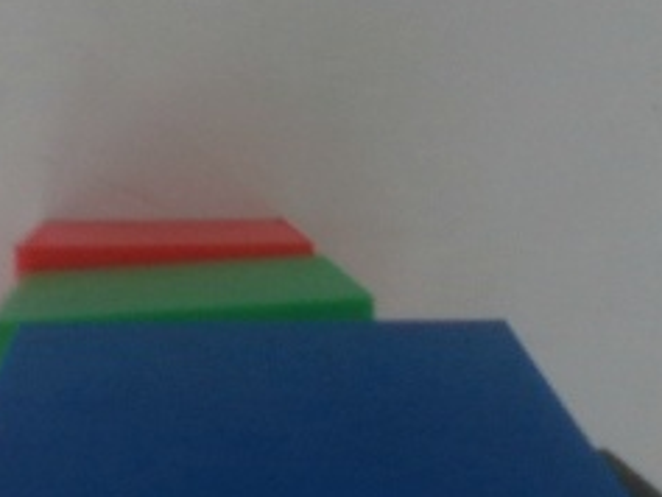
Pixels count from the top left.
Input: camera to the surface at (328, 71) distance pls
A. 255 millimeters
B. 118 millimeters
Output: A. 255 millimeters
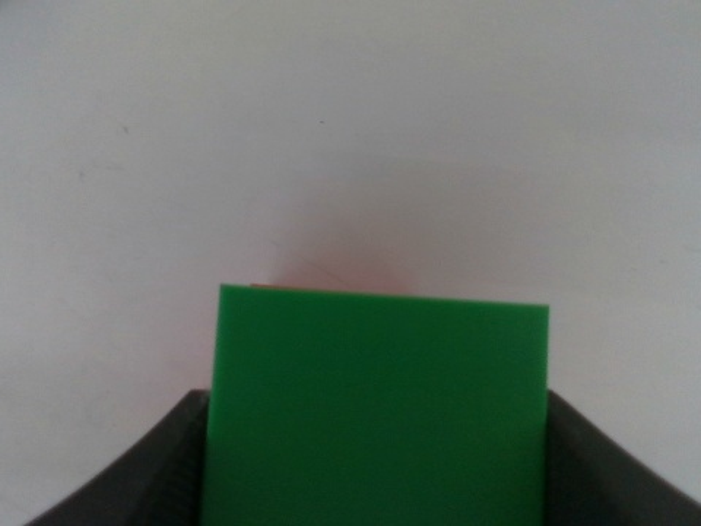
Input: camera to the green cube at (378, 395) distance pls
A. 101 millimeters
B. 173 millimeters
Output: A. 101 millimeters
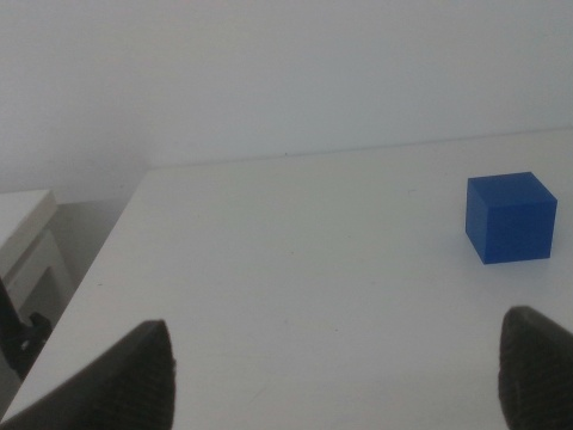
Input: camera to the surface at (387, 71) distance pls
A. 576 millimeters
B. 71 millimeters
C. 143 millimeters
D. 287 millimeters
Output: A. 576 millimeters
